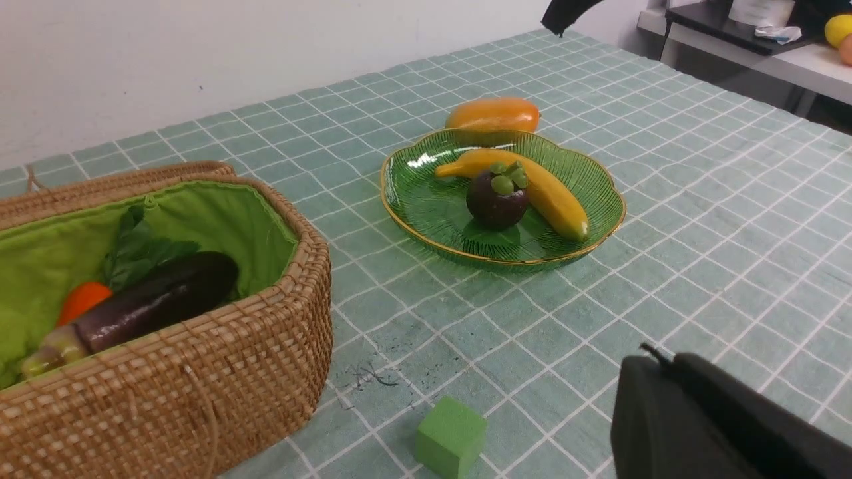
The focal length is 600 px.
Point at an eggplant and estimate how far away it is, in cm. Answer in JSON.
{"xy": [188, 285], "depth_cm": 42.4}
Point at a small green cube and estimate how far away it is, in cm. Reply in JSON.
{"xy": [450, 430], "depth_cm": 39.1}
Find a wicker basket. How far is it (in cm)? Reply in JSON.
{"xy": [170, 406], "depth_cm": 33.2}
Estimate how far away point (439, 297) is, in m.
0.54
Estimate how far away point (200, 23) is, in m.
0.72
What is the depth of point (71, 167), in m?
0.66
